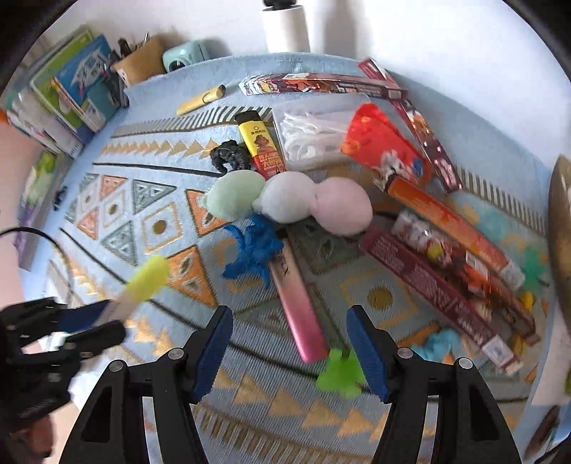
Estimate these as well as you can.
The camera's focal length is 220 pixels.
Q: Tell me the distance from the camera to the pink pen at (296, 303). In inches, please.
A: About 5.5 inches
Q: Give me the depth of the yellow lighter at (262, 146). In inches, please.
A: About 6.7 inches
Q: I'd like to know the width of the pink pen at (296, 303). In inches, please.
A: About 0.8 inches
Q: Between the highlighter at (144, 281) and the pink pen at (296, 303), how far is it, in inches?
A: About 4.3 inches
